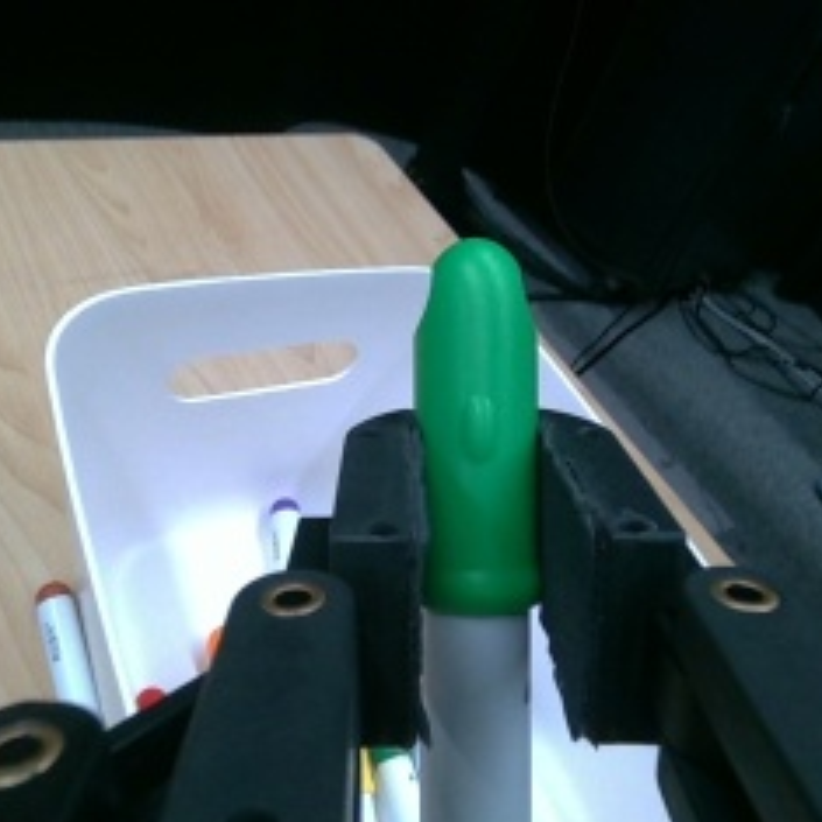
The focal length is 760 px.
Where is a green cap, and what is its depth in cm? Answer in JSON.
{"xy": [477, 334], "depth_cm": 10.2}
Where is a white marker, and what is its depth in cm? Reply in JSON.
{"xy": [61, 624], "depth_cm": 31.0}
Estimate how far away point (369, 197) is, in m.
0.613
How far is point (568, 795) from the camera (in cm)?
33.3
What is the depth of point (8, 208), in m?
0.482
